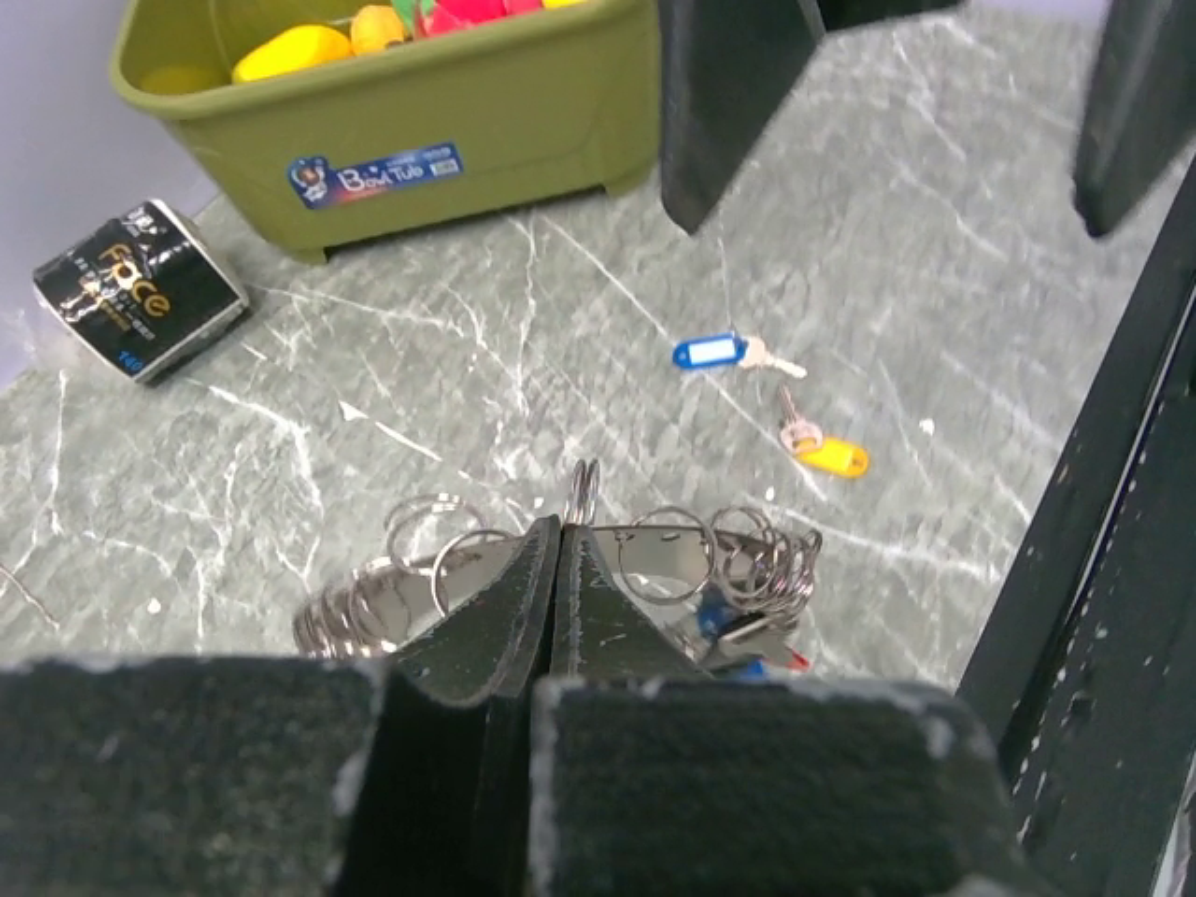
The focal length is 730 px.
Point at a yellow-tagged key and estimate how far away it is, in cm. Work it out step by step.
Location: (841, 458)
Endpoints: (812, 448), (867, 466)
Apparent size = sqrt((867 - 812)**2 + (466 - 448)**2) = 58 px
Real size ~ 3.4 cm
Depth = focal length * real size / apparent size = 730 * 3.4 / 58 = 42.8 cm
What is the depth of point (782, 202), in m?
0.555
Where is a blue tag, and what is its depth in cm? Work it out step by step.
Location: (322, 185)
Endpoints: (293, 185), (462, 167)
Apparent size = sqrt((462 - 293)**2 + (185 - 167)**2) = 170 px
Real size ~ 12.0 cm
Depth = focal length * real size / apparent size = 730 * 12.0 / 170 = 51.5 cm
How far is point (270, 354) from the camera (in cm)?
56.0
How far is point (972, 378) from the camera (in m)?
0.458
